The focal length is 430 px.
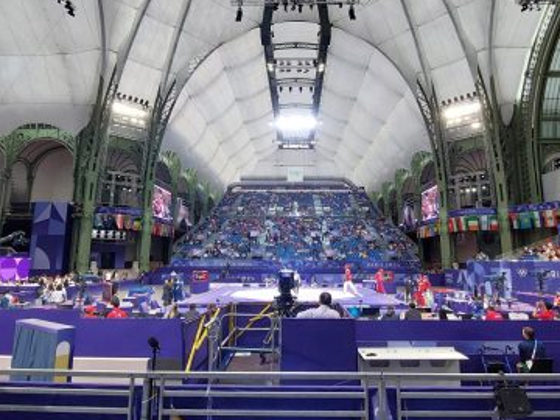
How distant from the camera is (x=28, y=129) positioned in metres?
36.9

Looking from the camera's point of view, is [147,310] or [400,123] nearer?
[147,310]

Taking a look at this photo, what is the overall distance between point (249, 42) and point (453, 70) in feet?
65.6

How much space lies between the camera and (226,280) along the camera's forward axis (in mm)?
31912

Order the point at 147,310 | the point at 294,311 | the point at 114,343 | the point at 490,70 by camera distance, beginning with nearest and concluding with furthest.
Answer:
1. the point at 114,343
2. the point at 294,311
3. the point at 147,310
4. the point at 490,70

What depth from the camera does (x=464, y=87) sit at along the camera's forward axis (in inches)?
1371

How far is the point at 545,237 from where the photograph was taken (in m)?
33.8

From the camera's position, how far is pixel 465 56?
32.9 metres

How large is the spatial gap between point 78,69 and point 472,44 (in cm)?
3043

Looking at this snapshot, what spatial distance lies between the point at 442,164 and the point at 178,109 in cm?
2645

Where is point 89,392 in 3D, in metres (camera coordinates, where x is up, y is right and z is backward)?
(-1.99, -2.07, -4.82)

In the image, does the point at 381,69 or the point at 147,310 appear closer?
the point at 147,310

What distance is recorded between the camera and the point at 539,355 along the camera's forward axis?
803cm

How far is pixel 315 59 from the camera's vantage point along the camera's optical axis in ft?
148

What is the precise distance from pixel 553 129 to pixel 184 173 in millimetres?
38871

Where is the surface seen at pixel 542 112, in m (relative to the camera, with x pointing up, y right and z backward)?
(7.83, 21.02, -33.52)

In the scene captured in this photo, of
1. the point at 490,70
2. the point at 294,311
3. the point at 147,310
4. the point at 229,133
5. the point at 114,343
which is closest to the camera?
the point at 114,343

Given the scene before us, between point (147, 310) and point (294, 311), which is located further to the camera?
point (147, 310)

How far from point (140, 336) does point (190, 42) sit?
31.0m

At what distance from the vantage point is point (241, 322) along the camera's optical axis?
44.9ft

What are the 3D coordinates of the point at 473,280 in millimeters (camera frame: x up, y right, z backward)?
(-4360, 12077, -26543)

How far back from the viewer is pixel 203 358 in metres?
10.7

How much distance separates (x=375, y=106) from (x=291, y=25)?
15.4 meters
